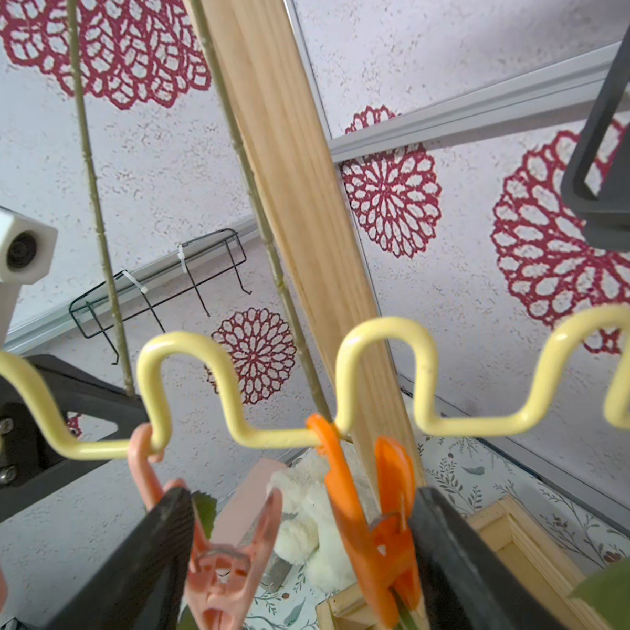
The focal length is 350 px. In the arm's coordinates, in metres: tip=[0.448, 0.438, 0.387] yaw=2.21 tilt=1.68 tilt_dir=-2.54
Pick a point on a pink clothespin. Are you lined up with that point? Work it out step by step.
Pink clothespin: at (233, 563)
Where the gripper would land if lowered straight down: (303, 509)
Error right in the picture ≈ -0.027 m
Error up in the picture ≈ 0.002 m
Picture right, in the arm's axes = (cos(yaw), sin(yaw)) = (cos(2.21), sin(2.21)) = (-0.597, 0.803)
Picture up, in the arm's axes = (-sin(yaw), cos(yaw)) = (-0.803, -0.597)
Move = error right * picture right + error up * picture up = -0.027 * (-0.597, 0.803) + 0.002 * (-0.803, -0.597) = (0.015, -0.023) m
New position = tip + move = (0.448, 0.438) + (0.015, -0.023) = (0.463, 0.415) m
Length of the move = sqrt(0.015^2 + (-0.023)^2) = 0.027 m
Lined up (within 0.02 m)? 0.027 >= 0.02, so no
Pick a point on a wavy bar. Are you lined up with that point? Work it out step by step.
Wavy bar: at (178, 350)
Where the gripper would land if lowered straight down: (303, 509)
Error right in the picture ≈ -0.011 m
Error up in the picture ≈ -0.002 m
Picture right, in the arm's axes = (cos(yaw), sin(yaw)) = (cos(2.21), sin(2.21)) = (-0.597, 0.803)
Picture up, in the arm's axes = (-sin(yaw), cos(yaw)) = (-0.803, -0.597)
Move = error right * picture right + error up * picture up = -0.011 * (-0.597, 0.803) + (-0.002) * (-0.803, -0.597) = (0.008, -0.008) m
New position = tip + move = (0.448, 0.438) + (0.008, -0.008) = (0.456, 0.430) m
Length of the move = sqrt(0.008^2 + (-0.008)^2) = 0.011 m
Lined up (within 0.02 m)? 0.011 < 0.02, so yes
